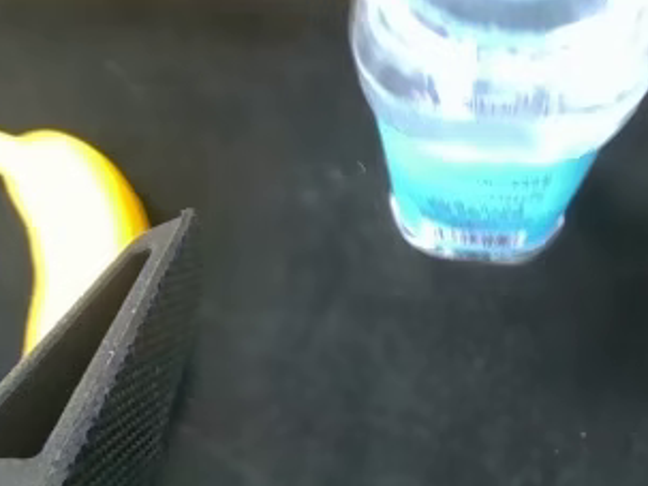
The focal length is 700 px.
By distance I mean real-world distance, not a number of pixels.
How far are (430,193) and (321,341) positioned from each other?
86 mm

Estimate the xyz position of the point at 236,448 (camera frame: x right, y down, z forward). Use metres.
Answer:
(-0.029, 0.069, 0.235)

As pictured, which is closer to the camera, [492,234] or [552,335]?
[492,234]

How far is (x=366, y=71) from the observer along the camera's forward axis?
13.3 cm

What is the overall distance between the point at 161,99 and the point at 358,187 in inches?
3.29

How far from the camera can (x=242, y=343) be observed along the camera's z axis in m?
0.24

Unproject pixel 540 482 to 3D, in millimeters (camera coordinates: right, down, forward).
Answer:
(70, 77, 214)

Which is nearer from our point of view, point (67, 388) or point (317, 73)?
point (67, 388)

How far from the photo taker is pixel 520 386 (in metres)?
0.22

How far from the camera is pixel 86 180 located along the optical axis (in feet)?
0.79

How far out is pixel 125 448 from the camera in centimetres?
9.6

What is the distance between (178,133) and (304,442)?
0.400ft

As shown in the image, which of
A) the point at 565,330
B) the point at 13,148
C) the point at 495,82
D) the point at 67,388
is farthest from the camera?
the point at 13,148

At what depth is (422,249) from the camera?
24.0 cm

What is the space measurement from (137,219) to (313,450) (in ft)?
0.32

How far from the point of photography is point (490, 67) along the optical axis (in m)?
0.12

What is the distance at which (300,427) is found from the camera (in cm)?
23.3

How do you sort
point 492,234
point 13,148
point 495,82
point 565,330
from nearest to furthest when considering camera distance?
point 495,82 → point 492,234 → point 565,330 → point 13,148

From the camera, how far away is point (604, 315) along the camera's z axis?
0.733 ft

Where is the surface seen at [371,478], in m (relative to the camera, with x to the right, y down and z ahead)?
(0.016, 0.077, 0.224)

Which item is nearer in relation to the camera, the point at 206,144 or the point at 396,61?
the point at 396,61

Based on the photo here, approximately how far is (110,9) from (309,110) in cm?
9.2

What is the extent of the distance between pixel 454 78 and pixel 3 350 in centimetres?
20.5
